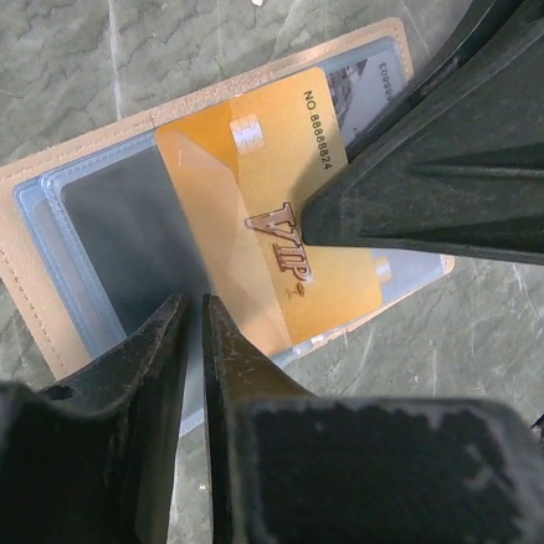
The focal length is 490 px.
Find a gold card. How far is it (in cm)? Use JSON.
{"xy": [247, 158], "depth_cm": 14.7}
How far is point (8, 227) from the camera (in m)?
0.139
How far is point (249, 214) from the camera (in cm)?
15.1
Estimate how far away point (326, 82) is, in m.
0.153
